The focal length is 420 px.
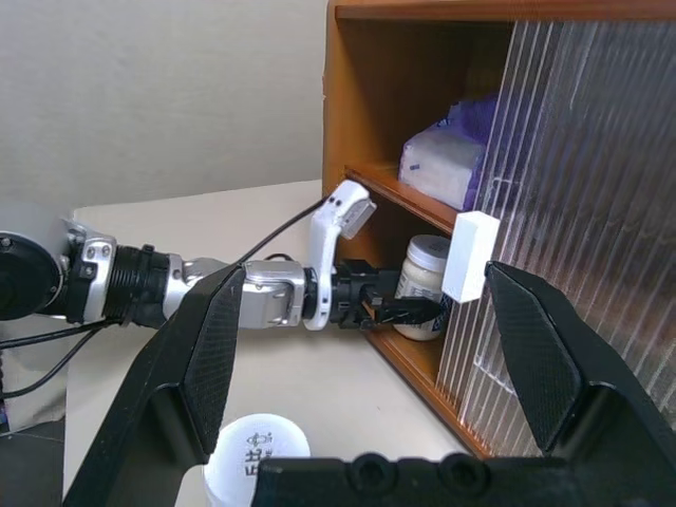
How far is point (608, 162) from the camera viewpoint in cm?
19.2

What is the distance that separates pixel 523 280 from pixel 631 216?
5.39 inches

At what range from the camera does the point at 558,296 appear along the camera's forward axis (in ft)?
0.283

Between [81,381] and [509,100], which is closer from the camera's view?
[509,100]

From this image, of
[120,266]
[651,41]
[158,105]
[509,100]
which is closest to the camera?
[651,41]

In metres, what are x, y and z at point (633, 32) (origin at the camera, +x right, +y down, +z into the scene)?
(0.128, -0.093, 0.174)

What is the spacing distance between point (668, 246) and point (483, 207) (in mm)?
94

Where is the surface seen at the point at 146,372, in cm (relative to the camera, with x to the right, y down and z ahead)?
(-3.1, 2.0, 6.9)

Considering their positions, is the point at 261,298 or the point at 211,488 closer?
the point at 211,488

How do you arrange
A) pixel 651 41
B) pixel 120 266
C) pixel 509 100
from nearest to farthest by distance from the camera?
pixel 651 41 → pixel 509 100 → pixel 120 266

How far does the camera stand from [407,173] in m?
0.357

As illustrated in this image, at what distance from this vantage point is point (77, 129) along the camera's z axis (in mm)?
908

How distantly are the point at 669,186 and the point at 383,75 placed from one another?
26.5 cm

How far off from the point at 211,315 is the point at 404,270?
0.300 m

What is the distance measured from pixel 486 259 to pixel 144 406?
0.226m

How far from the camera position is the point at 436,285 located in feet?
1.160

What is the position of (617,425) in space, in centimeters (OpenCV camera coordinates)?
(4.6, 2.8, 6.5)

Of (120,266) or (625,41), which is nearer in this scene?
(625,41)

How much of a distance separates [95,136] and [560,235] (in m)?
1.001

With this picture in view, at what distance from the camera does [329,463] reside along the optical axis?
6.2 cm

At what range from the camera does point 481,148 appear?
0.975 feet

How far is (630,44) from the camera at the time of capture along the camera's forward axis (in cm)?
17.6

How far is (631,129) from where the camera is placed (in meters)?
0.183
